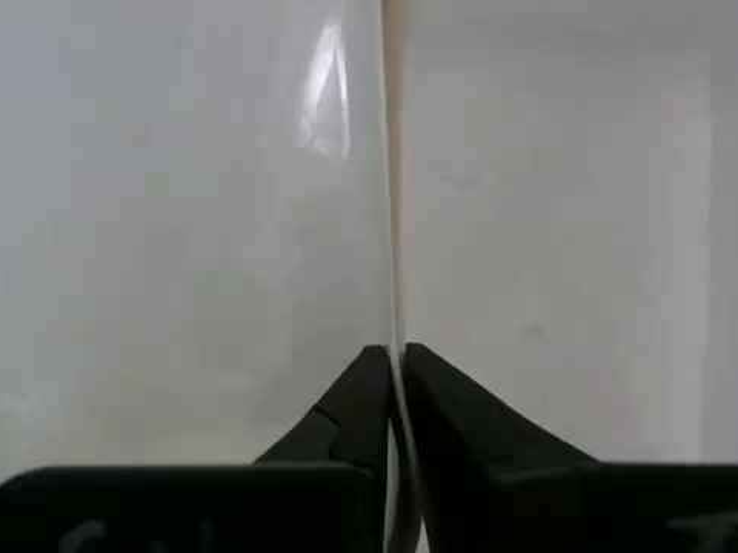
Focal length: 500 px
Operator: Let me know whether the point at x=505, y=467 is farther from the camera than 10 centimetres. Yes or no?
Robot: no
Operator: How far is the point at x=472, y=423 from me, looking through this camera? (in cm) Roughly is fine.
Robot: 7
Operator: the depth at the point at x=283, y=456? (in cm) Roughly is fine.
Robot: 6
